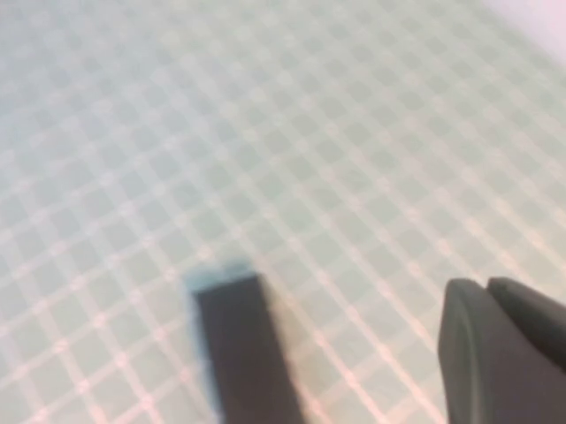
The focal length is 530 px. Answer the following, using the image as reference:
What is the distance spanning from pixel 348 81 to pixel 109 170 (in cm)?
24.3

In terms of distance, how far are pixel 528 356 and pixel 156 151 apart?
0.44 meters

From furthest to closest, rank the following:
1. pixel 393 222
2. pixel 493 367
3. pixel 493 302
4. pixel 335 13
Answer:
1. pixel 335 13
2. pixel 393 222
3. pixel 493 302
4. pixel 493 367

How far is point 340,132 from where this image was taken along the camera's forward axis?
497 mm

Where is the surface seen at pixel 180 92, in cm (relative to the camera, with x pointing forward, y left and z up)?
(52.4, 9.8, 12.8)

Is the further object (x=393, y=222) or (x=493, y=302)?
(x=393, y=222)

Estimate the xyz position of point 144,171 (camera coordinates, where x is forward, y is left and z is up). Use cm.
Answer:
(47.9, 12.2, 4.6)

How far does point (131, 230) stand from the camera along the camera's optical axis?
1.479ft

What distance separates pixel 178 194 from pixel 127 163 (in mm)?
59

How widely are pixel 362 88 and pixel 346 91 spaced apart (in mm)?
16

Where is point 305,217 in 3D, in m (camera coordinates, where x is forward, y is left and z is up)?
(0.452, -0.020, 0.005)

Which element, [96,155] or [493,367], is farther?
[96,155]

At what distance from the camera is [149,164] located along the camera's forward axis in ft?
1.58

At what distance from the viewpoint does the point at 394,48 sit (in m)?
0.55

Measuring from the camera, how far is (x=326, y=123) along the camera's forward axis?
19.77 inches

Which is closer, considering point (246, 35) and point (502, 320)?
point (502, 320)

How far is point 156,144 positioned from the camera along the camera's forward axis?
1.618 ft

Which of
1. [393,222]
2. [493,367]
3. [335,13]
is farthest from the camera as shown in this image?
[335,13]

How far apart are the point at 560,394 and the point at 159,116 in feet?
1.57

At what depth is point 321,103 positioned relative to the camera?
515mm

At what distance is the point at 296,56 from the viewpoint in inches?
21.52

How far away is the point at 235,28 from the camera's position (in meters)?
0.57

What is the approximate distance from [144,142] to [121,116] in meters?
0.04
